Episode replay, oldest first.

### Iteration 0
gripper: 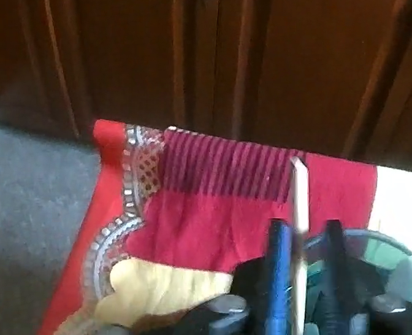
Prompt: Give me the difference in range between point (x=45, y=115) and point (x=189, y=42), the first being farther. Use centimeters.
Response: 29.8 cm


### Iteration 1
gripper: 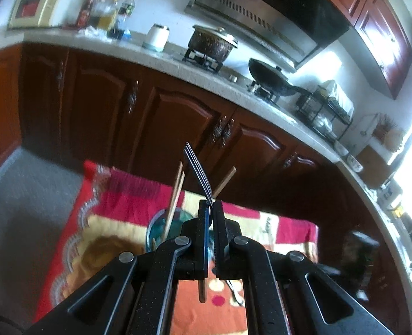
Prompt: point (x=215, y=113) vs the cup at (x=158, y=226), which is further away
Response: point (x=215, y=113)

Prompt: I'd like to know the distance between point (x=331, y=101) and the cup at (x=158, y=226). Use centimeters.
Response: 138.6 cm

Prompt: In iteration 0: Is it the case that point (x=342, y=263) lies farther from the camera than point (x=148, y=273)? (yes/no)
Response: no

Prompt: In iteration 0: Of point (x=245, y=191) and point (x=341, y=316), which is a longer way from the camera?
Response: point (x=245, y=191)

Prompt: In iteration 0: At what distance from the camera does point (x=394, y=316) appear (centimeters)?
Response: 6.6 cm

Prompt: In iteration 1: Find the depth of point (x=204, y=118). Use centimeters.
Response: 74.8 cm

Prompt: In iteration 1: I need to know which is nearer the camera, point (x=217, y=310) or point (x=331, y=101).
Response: point (x=217, y=310)

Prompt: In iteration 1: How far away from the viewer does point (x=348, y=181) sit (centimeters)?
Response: 81.9 cm

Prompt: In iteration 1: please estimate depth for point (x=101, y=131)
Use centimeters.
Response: 74.3 cm

